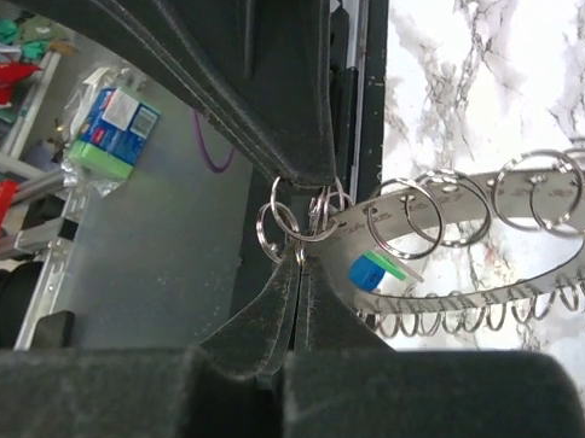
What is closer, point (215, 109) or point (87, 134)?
point (215, 109)

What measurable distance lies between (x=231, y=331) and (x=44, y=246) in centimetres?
80.8

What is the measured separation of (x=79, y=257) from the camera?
724 millimetres

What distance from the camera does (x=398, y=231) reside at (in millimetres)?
139

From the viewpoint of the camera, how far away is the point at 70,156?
69.9 cm

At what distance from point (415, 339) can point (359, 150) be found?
0.19m

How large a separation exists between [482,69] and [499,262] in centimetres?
17.2

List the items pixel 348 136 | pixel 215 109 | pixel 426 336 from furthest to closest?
1. pixel 348 136
2. pixel 426 336
3. pixel 215 109

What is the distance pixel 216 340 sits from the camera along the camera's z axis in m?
0.09

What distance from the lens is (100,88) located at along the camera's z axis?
0.76m

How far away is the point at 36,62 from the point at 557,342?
2291mm

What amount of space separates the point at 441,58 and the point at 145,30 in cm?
35.3

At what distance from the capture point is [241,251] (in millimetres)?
494

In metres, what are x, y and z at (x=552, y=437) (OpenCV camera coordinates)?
(0.017, 0.014, 0.029)

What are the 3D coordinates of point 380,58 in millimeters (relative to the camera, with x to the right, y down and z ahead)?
(89, -164, 474)

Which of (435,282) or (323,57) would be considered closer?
(323,57)

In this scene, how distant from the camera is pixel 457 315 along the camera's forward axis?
323 mm

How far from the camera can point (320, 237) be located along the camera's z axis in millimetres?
135

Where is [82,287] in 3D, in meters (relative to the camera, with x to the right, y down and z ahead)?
(-0.291, 0.096, 0.681)

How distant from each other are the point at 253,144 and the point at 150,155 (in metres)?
0.61

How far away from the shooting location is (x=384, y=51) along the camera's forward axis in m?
0.47

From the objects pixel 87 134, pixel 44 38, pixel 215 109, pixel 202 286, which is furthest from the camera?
pixel 44 38

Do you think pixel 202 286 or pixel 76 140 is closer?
pixel 202 286
